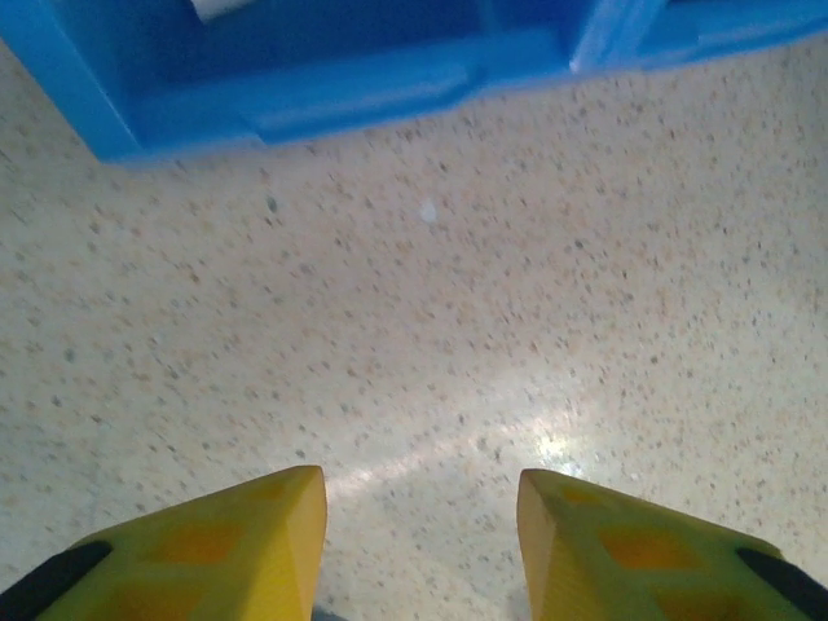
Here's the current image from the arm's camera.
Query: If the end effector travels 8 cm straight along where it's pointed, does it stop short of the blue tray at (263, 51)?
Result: Yep
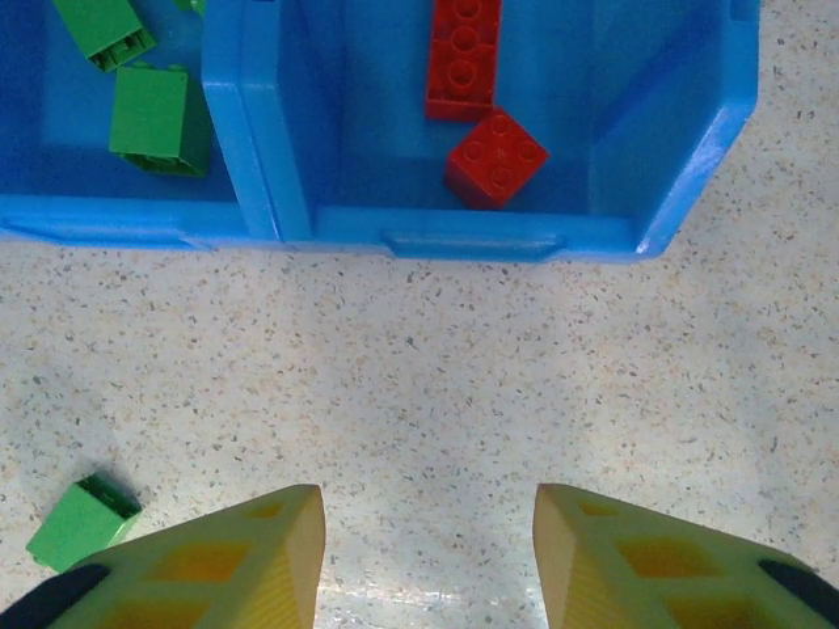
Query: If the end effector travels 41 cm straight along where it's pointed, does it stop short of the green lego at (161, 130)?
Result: Nope
